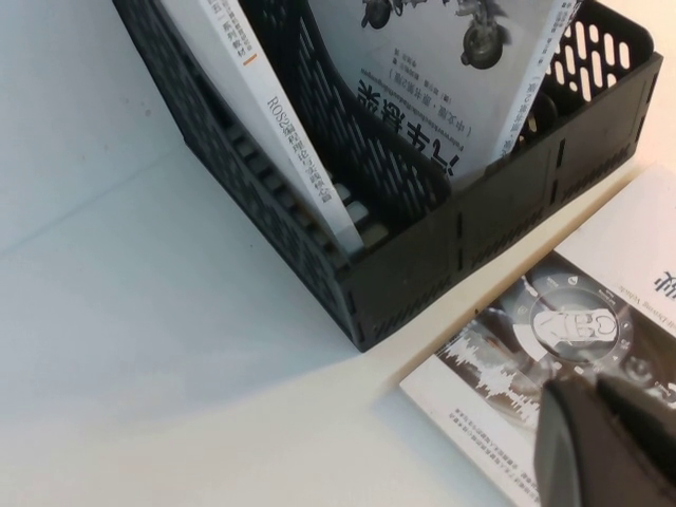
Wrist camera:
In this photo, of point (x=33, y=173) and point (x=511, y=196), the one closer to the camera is point (x=511, y=196).
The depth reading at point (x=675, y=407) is 13.5 inches.
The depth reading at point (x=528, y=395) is 14.1 inches.
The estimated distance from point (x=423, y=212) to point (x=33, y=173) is 12.6 inches.
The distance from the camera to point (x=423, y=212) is 15.9 inches.
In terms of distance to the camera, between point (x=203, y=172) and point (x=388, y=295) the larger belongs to point (x=203, y=172).
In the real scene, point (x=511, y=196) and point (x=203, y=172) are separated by 11.3 inches, point to point.
